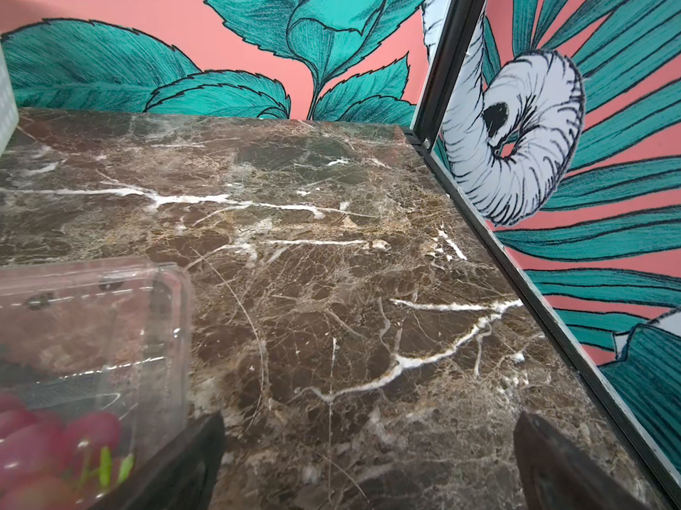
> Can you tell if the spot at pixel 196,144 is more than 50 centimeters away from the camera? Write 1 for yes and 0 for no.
0
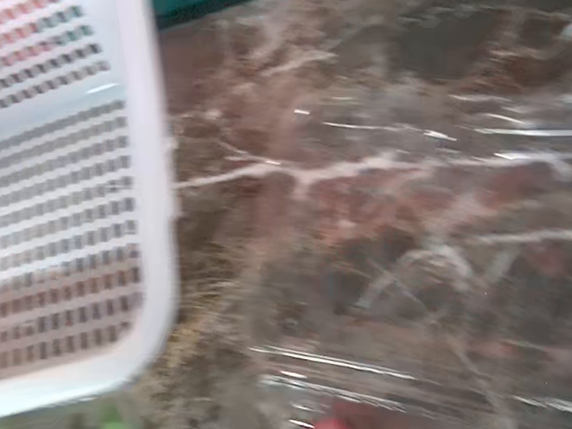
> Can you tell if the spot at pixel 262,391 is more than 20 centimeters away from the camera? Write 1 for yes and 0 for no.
1
